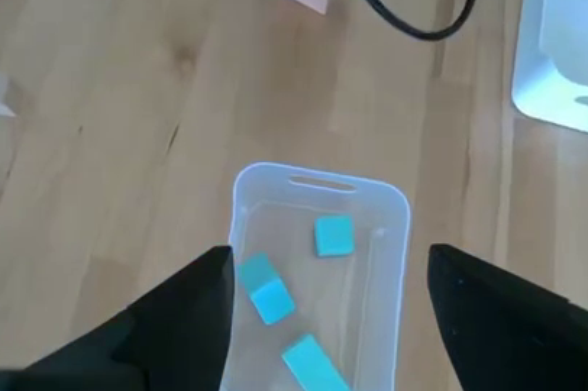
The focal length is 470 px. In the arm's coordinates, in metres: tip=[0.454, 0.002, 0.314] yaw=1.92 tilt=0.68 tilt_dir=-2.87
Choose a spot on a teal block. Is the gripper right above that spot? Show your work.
Teal block: at (309, 362)
Where the gripper would land: (280, 322)
Offset right in the picture ≈ 0.022 m
Offset up in the picture ≈ -0.033 m
Picture right, in the arm's axes = (cos(yaw), sin(yaw)) = (cos(1.92), sin(1.92)) = (-0.342, 0.940)
Picture up, in the arm's axes = (-sin(yaw), cos(yaw)) = (-0.940, -0.342)
Move = offset right × picture right + offset up × picture up = 0.022 × (-0.342, 0.940) + (-0.033) × (-0.940, -0.342) = (0.023, 0.032) m
New position = tip + move = (0.454, 0.002) + (0.023, 0.032) = (0.477, 0.034) m
Distance to move = √(0.023² + 0.032²) = 0.039 m
Lined up (within 0.02 m)? 0.039 ≥ 0.02, so no
